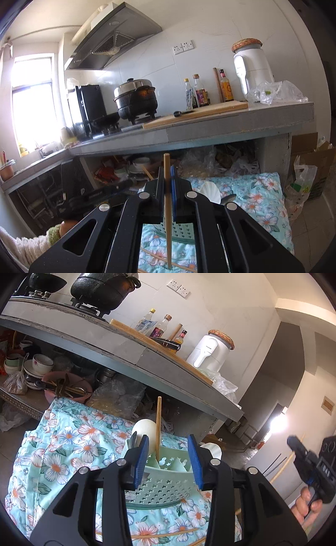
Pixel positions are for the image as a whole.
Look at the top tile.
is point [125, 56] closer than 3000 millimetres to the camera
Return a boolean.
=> true
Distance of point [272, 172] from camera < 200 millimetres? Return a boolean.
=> false
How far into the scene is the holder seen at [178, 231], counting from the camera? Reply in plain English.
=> The z-distance from the camera to the holder seen at [178, 231] is 263 millimetres.
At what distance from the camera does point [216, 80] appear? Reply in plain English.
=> Point [216, 80] appears at a camera distance of 814 millimetres.
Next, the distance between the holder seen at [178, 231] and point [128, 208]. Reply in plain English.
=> The distance separating the holder seen at [178, 231] and point [128, 208] is roughly 282 millimetres.
